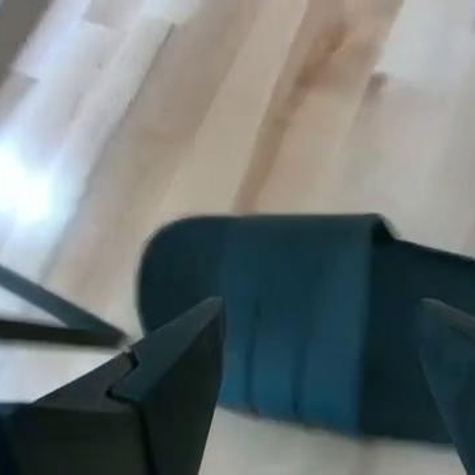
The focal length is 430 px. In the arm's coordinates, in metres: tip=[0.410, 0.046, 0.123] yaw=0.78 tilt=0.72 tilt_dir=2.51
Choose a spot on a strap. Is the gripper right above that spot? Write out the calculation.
Strap: at (300, 323)
Going straight down, the gripper lands at: (334, 352)
Offset right in the image ~ -0.015 m
Offset up in the image ~ 0.013 m
Image right, in the arm's axes = (cos(yaw), sin(yaw)) = (cos(0.78), sin(0.78)) = (0.711, 0.703)
Image up, in the arm's axes = (-sin(yaw), cos(yaw)) = (-0.703, 0.711)
Move = offset right * image right + offset up * image up = -0.015 * (0.711, 0.703) + 0.013 * (-0.703, 0.711) = (-0.020, -0.001) m
New position = tip + move = (0.410, 0.046) + (-0.020, -0.001) = (0.390, 0.045) m
Distance to move = sqrt((-0.020)**2 + (-0.001)**2) = 0.02002 m
Lined up (within 0.02 m)? 0.02002 >= 0.02, so no
